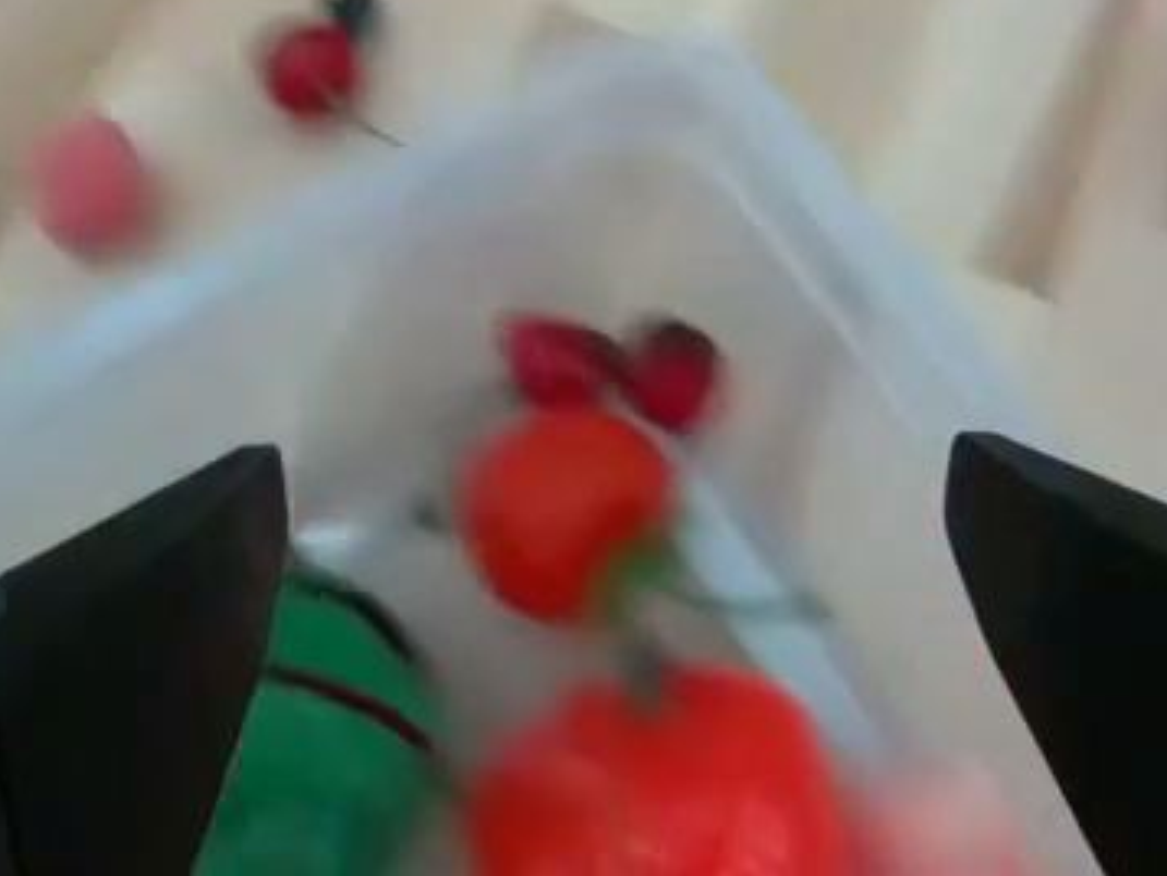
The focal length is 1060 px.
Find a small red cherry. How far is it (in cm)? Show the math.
Pixel: (675, 357)
Edge pixels: (662, 426), (683, 324)
Size in the image = √((683 − 662)² + (426 − 324)²) = 104 px
True size ≈ 2.0 cm
Distance from the camera = focal length × true size / size in the image = 1060 × 2.0 / 104 = 20.4 cm
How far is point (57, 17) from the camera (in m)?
0.267
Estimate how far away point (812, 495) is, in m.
0.214
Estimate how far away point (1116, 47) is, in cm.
24.8
